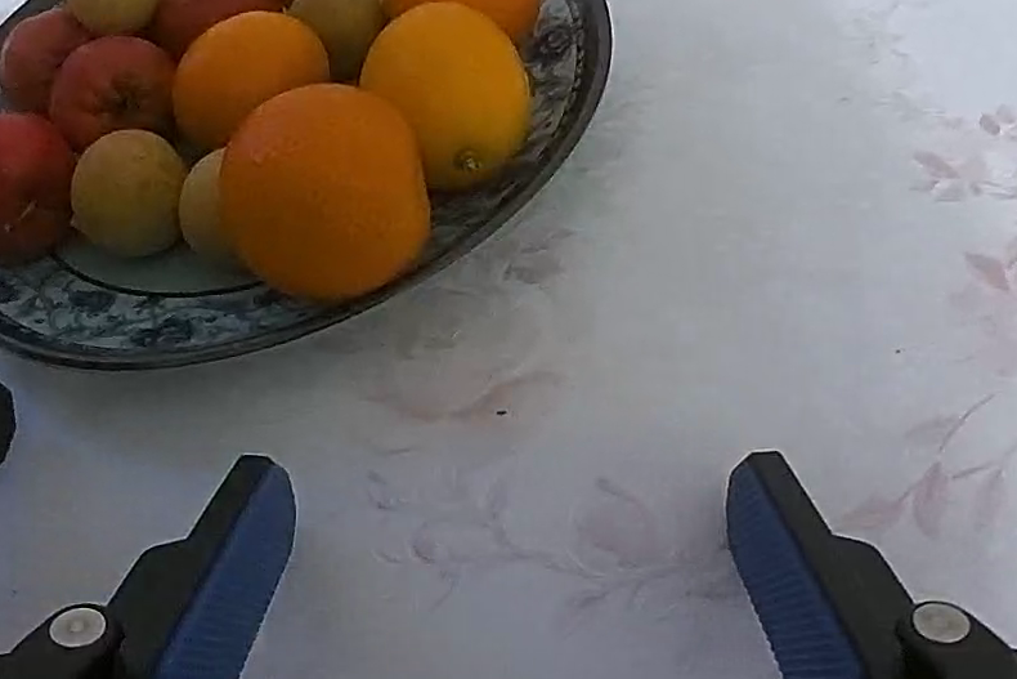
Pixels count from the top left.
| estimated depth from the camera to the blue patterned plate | 143 mm |
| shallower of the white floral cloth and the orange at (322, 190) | The orange |
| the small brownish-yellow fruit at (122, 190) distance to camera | 140 mm |
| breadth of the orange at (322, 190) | 33 mm |
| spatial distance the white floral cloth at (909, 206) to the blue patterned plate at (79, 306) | 175 mm |
